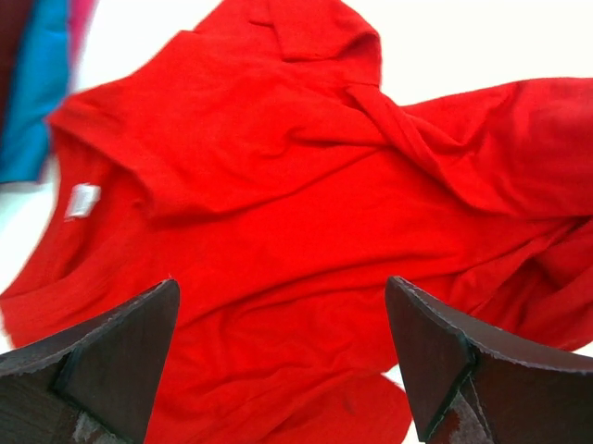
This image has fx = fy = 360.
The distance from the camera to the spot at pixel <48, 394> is 7.0cm.
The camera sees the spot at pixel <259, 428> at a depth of 23.4cm.
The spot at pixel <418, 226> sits 30.4cm from the camera.
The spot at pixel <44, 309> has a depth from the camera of 25.3cm.
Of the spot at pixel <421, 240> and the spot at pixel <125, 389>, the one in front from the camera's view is the spot at pixel <125, 389>.
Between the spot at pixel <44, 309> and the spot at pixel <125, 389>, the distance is 20.2cm.
